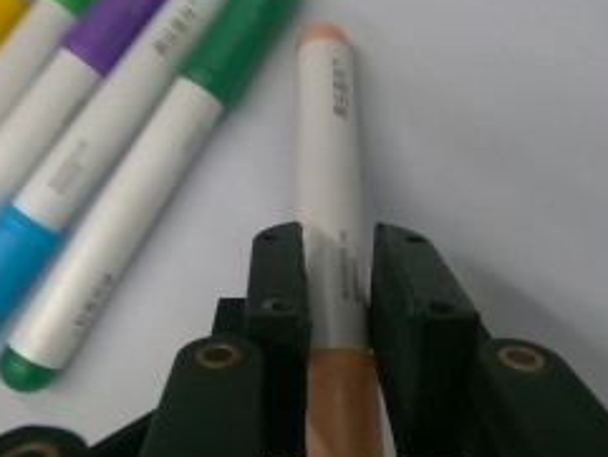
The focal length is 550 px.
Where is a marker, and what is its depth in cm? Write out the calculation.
Location: (61, 314)
Edges: (128, 153), (174, 183)
Size in the image = √((174 − 128)² + (183 − 153)²) = 55 px
Actual size ≈ 1.4 cm
Depth = focal length × actual size ÷ size in the image = 550 × 1.4 ÷ 55 = 14.0 cm
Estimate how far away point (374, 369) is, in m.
0.09
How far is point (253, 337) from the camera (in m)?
0.07
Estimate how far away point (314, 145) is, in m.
0.12
